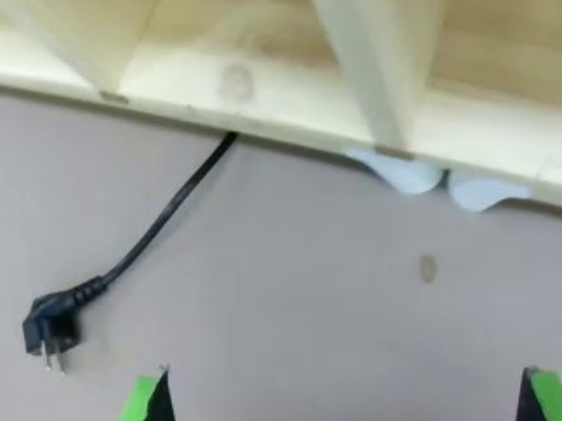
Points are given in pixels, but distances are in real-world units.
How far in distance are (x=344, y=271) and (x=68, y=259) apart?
201mm

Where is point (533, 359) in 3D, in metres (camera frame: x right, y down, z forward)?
(0.140, 0.084, 0.325)

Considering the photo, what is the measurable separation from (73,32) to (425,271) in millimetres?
244

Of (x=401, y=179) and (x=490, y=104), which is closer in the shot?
(x=490, y=104)

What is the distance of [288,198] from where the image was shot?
401mm

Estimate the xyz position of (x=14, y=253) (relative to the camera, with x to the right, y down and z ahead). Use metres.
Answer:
(-0.205, 0.033, 0.455)

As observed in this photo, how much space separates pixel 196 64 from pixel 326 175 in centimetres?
10.7

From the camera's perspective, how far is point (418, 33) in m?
0.28

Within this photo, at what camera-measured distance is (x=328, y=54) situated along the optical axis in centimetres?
34.4

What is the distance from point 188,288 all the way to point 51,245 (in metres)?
0.12

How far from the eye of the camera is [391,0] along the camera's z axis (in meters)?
0.23

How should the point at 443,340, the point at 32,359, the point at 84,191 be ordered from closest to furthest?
the point at 443,340
the point at 32,359
the point at 84,191

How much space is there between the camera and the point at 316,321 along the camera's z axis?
0.37 meters

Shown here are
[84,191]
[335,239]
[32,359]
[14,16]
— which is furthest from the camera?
[84,191]

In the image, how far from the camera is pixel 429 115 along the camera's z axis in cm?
31.3

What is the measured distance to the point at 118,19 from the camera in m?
0.36

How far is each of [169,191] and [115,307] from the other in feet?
0.29

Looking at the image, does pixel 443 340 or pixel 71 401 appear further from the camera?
pixel 71 401

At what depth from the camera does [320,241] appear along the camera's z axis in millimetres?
385

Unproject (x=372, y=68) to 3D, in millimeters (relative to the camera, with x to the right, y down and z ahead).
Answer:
(36, -57, 244)

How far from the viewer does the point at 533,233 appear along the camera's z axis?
1.139 feet

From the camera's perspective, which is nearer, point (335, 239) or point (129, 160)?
point (335, 239)

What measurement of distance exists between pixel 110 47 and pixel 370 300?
8.55 inches
